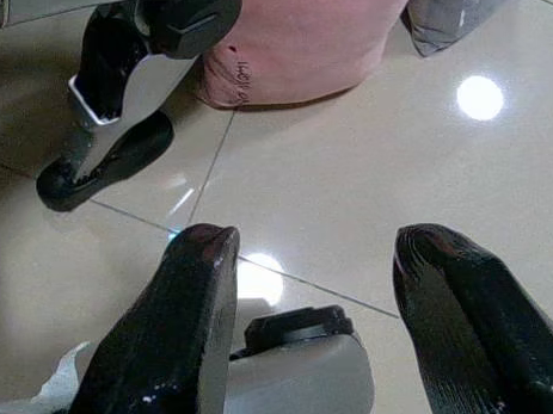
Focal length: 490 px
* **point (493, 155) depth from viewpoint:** 28.0 inches
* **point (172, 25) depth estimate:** 14.8 inches
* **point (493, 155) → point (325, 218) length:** 10.8 inches
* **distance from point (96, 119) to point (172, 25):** 5.4 inches
